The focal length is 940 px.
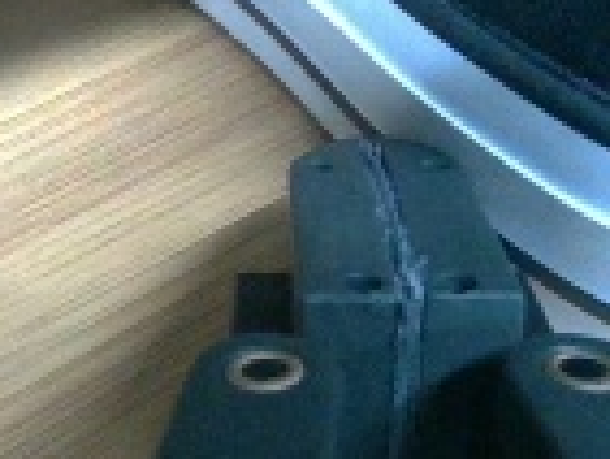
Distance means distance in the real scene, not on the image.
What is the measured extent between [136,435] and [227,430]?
0.135ft

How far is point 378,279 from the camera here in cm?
8.0

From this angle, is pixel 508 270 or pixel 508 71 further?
pixel 508 71

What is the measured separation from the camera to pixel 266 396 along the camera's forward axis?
0.069 metres

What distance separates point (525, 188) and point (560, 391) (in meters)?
0.030

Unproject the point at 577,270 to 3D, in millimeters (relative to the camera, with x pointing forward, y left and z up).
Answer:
(97, -28, -4)

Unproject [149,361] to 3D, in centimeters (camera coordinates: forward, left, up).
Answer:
(10.8, 1.8, -1.5)

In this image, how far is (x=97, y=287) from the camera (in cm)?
11.4

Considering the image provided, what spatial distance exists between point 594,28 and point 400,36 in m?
0.022

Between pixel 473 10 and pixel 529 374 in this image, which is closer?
pixel 529 374

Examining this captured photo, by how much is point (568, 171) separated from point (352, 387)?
0.108 feet

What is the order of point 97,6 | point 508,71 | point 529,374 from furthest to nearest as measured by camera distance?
point 97,6 → point 508,71 → point 529,374

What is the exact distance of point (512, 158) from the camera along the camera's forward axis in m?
0.096

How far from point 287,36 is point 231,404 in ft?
0.233

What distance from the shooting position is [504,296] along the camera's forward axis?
0.256 feet

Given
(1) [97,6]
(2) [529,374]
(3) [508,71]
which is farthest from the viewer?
(1) [97,6]

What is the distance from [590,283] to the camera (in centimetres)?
9.7

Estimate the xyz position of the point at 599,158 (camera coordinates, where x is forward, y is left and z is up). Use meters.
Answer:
(0.106, -0.033, 0.008)

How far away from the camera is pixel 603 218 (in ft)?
0.305

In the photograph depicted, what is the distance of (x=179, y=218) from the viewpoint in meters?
0.119

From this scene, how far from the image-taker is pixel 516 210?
9.8 cm
